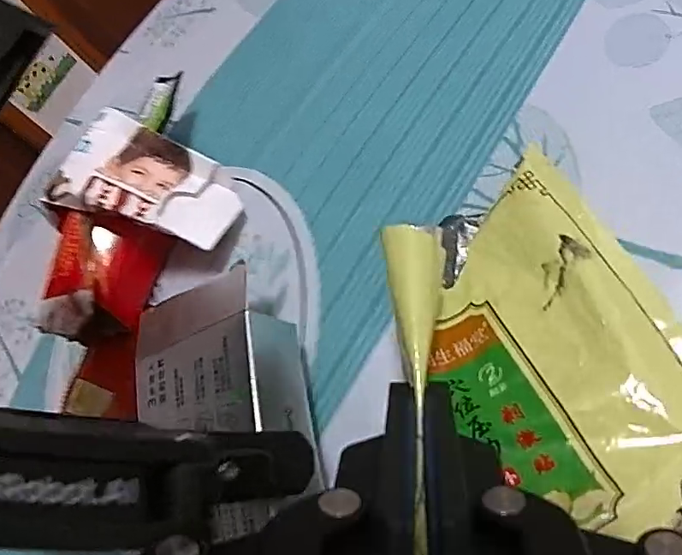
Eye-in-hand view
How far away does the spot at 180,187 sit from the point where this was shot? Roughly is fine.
I'd estimate 23 centimetres.
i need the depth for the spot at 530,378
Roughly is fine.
Looks like 13 centimetres.
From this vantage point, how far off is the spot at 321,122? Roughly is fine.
The camera is 25 centimetres from the spot at 321,122.
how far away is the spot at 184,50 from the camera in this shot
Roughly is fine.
Roughly 39 centimetres from the viewpoint.
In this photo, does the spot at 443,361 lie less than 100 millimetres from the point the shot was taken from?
No.
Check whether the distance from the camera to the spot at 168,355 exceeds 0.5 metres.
No.
